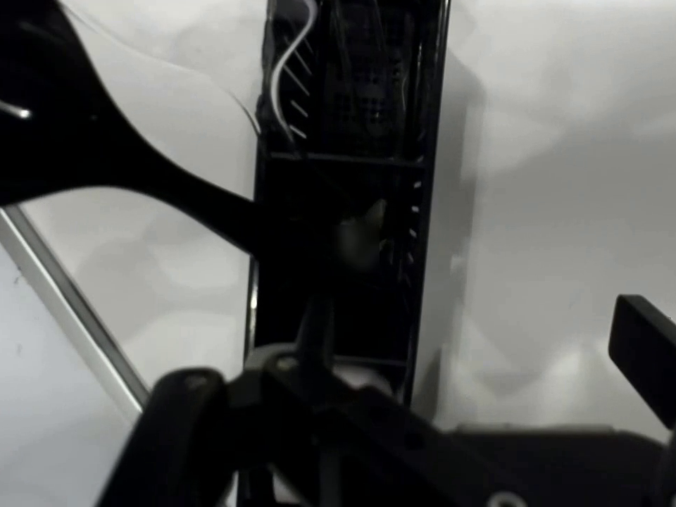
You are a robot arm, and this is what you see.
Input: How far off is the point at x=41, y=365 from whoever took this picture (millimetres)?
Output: 316
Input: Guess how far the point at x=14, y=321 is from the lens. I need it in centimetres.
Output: 31.5
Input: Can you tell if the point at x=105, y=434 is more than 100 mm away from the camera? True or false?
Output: true
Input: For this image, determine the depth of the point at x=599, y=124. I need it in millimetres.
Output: 275
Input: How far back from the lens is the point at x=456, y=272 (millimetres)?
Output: 291
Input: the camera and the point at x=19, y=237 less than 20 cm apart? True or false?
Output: false
